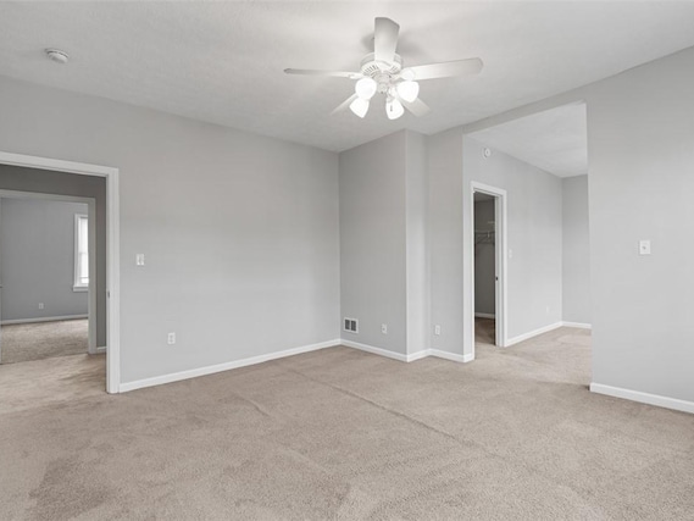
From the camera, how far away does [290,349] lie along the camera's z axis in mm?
4829

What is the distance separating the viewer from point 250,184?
178 inches

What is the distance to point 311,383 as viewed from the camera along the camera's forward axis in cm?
371

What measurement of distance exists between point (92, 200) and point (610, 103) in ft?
19.2

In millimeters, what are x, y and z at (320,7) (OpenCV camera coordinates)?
(-154, -1471, 2298)

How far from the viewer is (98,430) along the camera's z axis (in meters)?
2.80

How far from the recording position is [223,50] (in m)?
2.80

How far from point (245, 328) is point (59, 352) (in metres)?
2.73

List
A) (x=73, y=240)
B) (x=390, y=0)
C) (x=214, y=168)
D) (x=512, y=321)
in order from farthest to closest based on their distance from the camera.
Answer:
(x=73, y=240), (x=512, y=321), (x=214, y=168), (x=390, y=0)

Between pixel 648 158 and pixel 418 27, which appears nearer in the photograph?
pixel 418 27

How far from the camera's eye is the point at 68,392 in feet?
11.9

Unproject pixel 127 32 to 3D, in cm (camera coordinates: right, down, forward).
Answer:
(-141, -146, 258)

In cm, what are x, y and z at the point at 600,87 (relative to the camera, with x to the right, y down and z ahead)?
(212, -145, 321)

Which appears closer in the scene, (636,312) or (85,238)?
(636,312)

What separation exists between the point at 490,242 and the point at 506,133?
4.09m

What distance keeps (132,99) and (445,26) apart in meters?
2.80

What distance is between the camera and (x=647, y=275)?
2985 millimetres

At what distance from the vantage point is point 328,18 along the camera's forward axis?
7.86 ft

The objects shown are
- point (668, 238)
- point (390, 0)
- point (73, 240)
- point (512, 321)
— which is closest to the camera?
point (390, 0)

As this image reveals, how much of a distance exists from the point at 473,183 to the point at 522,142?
32.9 inches

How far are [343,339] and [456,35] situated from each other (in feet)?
12.5

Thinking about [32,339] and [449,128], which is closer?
[449,128]

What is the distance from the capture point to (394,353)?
456 centimetres
